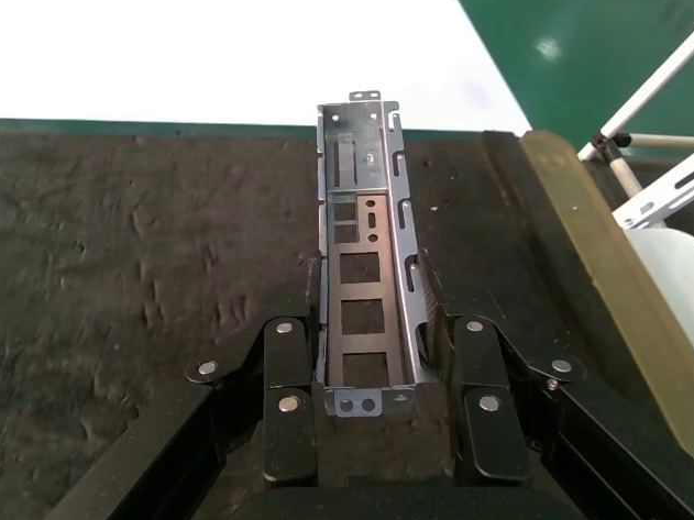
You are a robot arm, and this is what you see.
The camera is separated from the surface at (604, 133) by 101 cm.
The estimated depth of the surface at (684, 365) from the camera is 24 cm.
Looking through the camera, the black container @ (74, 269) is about 18 cm away.
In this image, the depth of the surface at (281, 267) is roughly 21 cm.
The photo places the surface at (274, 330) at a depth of 12 cm.
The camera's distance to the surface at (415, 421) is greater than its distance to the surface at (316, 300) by 5 cm.
